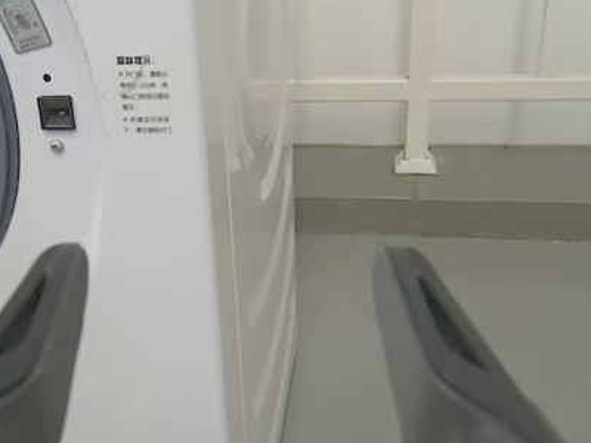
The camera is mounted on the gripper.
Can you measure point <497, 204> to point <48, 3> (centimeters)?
approximately 103.1 cm
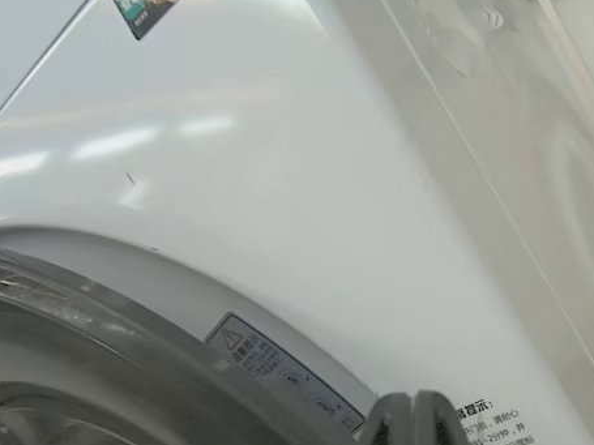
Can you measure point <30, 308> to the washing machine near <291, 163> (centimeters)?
approximately 11.5 cm
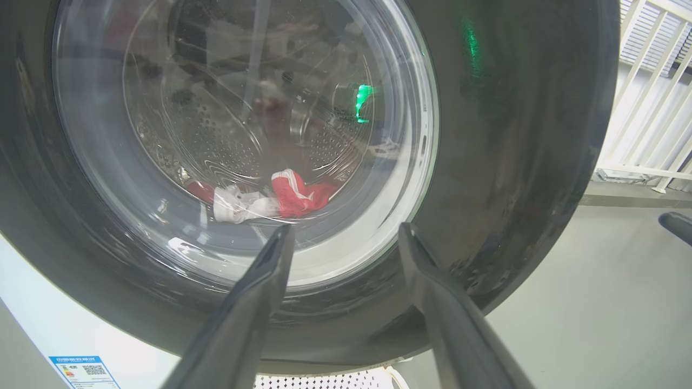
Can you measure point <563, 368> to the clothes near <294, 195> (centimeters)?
approximately 74.8 cm
